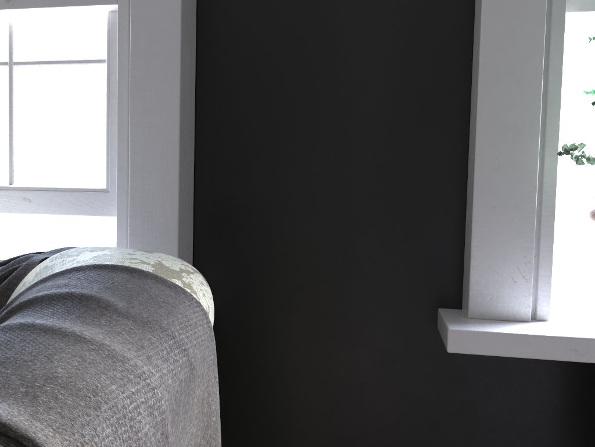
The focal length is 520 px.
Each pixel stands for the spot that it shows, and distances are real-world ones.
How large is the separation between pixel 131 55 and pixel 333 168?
0.77m

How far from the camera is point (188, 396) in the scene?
0.72 m

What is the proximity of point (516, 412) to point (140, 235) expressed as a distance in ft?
4.49

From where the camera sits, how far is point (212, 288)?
1843 millimetres

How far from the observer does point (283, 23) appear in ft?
5.75

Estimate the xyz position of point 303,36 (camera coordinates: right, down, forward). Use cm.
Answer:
(2, -67, 174)

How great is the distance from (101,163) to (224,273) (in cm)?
60

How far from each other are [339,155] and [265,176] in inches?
10.4

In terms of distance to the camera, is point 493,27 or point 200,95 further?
point 200,95

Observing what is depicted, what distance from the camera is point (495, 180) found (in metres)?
1.52

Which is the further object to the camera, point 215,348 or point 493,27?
point 493,27

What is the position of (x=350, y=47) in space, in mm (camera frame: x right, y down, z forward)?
(175, -620, 1717)

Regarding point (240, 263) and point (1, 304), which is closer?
point (1, 304)

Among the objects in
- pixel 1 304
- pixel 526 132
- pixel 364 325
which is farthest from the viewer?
pixel 364 325

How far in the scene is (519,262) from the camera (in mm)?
1524

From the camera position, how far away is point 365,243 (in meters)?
1.74

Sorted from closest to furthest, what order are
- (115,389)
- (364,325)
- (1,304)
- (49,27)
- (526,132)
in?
(115,389), (1,304), (526,132), (364,325), (49,27)

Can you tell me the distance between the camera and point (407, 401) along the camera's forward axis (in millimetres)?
1739

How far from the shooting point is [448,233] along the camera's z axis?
1.69m

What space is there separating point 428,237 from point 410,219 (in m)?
0.08

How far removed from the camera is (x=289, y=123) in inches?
69.5

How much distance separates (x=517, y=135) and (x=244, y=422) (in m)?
1.32

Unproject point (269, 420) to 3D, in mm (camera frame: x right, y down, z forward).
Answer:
(-98, 662, 1829)
